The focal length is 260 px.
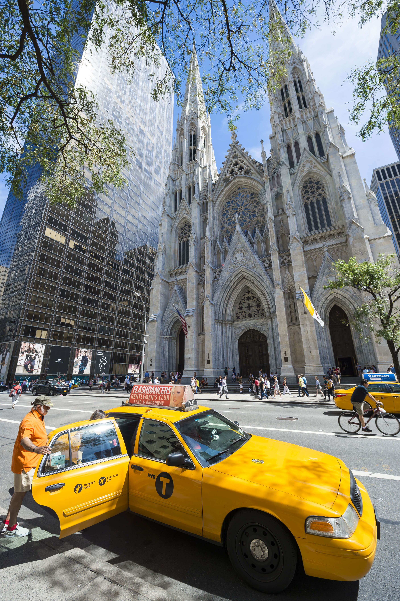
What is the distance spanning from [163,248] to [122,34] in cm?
2460

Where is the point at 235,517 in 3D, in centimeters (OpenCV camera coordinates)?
(34, 212, 250)

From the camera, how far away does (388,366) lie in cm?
1698

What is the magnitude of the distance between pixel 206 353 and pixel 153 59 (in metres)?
21.3

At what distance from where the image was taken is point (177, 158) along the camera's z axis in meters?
36.3

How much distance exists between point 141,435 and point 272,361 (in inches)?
842

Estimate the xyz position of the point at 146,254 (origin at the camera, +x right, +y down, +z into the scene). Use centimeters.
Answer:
(-1179, -997, 5578)

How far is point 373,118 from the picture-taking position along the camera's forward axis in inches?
271

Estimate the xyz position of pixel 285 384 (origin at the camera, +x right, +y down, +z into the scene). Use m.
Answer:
(6.67, 6.52, 19.81)

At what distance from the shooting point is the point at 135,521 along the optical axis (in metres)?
3.57

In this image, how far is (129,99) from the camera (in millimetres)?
55312

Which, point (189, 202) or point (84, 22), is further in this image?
point (189, 202)

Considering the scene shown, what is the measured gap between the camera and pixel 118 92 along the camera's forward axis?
172ft

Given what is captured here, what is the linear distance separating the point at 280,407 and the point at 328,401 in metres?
3.47

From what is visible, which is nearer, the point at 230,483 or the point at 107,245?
the point at 230,483

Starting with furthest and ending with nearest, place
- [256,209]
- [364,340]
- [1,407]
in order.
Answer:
[256,209] > [364,340] > [1,407]

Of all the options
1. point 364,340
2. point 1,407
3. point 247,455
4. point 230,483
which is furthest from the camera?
point 364,340

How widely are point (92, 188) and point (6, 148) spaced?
8.28 ft

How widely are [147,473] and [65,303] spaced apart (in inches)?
1576

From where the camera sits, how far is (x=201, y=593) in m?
2.27

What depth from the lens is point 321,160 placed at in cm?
2497

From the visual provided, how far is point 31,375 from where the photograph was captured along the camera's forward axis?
31.8 meters

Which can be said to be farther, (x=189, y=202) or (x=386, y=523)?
(x=189, y=202)
